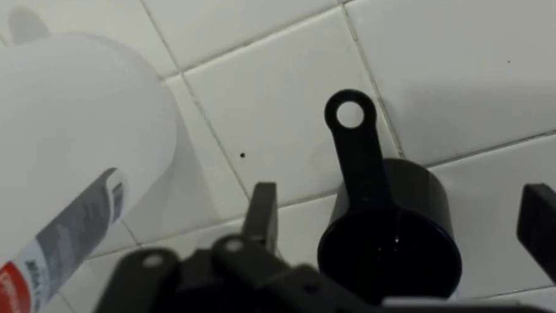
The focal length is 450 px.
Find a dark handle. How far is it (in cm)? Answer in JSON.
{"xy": [356, 140], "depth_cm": 21.4}
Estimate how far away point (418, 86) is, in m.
0.263
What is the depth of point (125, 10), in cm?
28.3
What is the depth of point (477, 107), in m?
0.261
